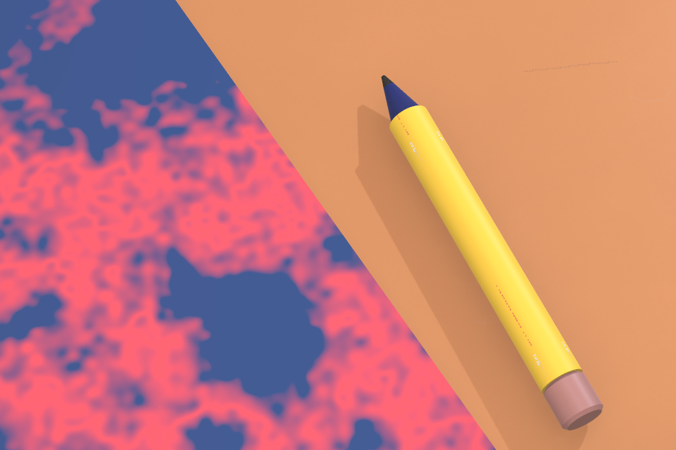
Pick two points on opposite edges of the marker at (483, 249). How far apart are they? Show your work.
Actual span ≈ 1.2 cm
Endpoints: (466, 260), (503, 238)
Span in pixels = √((503 - 466)² + (260 - 238)²) = 43 px
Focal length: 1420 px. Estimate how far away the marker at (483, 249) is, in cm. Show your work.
Distance = focal length × actual span / span in pixels = 1420 × 1.2 / 43 = 39.6 cm
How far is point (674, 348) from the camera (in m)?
0.385
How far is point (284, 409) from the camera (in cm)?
37.8
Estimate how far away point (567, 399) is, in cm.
36.7
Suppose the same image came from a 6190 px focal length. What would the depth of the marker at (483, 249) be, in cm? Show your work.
Distance = focal length × actual span / span in pixels = 6190 × 1.2 / 43 = 172.7 cm
